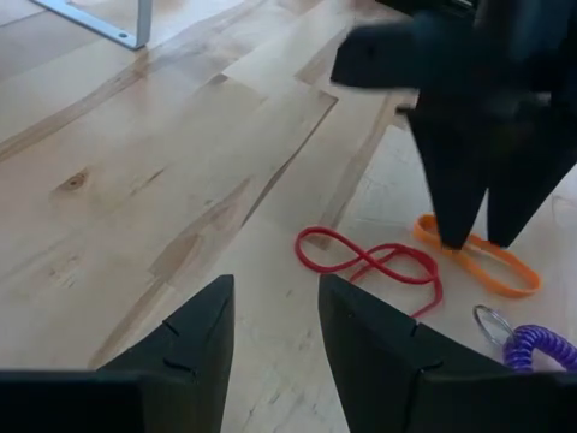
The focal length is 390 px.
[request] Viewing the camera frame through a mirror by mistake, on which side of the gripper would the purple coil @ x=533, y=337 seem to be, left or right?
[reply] left
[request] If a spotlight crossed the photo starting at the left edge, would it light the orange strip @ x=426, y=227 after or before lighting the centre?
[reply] after
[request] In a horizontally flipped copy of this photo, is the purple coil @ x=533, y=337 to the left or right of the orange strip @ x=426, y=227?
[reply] left
